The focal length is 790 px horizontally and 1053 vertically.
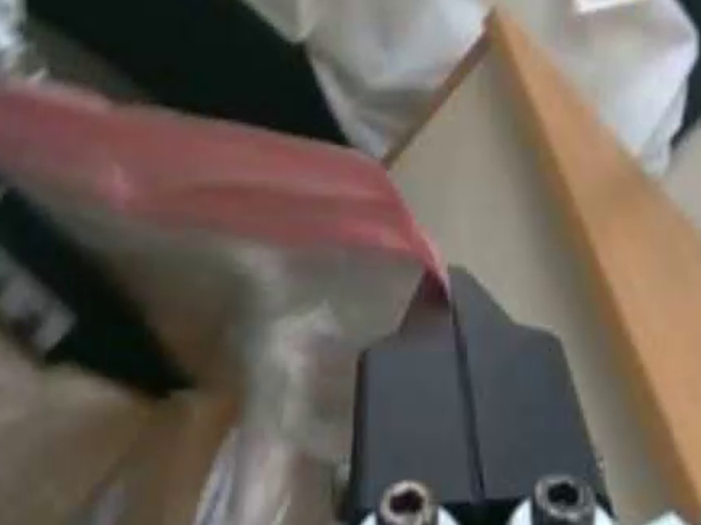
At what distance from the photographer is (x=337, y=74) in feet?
2.086

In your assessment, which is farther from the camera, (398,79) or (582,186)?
(398,79)

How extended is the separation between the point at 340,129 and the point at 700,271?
0.315 meters

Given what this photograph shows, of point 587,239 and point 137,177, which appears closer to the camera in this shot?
point 137,177

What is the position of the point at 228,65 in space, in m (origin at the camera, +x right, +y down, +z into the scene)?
(-0.097, -0.118, 0.627)

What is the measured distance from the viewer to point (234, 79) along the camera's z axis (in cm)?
63.7

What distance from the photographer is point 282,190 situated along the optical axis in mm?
150

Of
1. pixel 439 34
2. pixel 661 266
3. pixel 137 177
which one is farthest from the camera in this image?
pixel 439 34

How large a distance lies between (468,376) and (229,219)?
5.7 centimetres

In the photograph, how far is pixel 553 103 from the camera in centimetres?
53.1

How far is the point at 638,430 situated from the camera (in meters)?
0.378

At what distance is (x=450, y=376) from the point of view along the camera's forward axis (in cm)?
11.9

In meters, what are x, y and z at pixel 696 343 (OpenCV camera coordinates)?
(0.218, 0.039, 0.481)

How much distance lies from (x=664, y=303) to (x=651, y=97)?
0.320 meters

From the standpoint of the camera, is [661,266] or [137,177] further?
[661,266]

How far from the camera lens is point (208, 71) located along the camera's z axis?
62.7 cm

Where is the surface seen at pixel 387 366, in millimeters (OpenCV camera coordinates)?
(6, 12, 121)

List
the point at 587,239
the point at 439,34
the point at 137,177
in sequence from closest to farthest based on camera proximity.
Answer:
the point at 137,177 → the point at 587,239 → the point at 439,34

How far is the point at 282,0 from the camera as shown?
20.96 inches

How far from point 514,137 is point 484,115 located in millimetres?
38

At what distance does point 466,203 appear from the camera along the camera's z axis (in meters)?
0.528

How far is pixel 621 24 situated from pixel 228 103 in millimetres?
355

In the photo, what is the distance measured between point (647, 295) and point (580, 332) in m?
0.054
